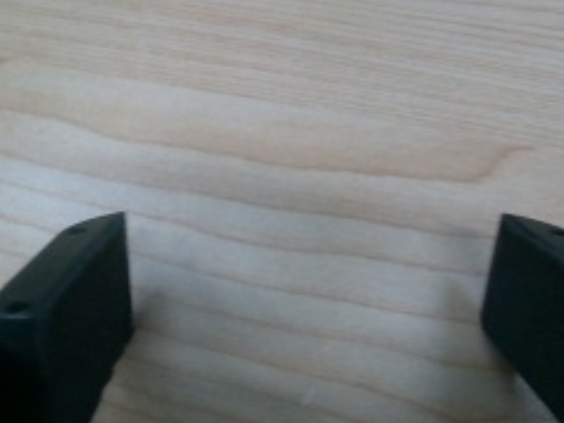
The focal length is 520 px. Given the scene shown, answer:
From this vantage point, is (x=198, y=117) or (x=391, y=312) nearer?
(x=391, y=312)

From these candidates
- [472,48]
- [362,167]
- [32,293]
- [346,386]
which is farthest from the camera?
[472,48]

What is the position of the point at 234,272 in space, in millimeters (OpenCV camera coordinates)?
(-10, 13, 109)

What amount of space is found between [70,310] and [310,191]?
66 millimetres

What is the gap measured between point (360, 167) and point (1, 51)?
4.05 inches

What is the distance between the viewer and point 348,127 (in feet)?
0.426

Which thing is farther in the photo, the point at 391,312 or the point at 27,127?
the point at 27,127

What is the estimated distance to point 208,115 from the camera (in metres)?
0.130

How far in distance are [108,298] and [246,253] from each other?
0.123 ft

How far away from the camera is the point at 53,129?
127 millimetres

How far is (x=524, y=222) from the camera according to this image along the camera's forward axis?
8.6 cm

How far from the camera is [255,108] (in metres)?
0.132

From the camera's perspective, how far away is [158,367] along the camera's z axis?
0.323ft

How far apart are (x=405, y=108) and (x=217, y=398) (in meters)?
0.084

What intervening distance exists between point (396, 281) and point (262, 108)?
0.180 ft

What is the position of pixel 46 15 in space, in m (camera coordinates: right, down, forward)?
(-0.068, -0.057, 0.147)

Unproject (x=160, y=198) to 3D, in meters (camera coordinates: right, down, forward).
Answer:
(-0.028, -0.003, 0.117)

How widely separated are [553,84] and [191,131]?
0.095 meters

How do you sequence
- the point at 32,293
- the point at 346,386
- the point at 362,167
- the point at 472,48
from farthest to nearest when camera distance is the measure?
the point at 472,48, the point at 362,167, the point at 346,386, the point at 32,293

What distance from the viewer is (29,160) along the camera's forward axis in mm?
121

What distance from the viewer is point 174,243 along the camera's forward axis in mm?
112

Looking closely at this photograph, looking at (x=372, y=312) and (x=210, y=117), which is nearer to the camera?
(x=372, y=312)

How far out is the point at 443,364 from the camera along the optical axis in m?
0.101
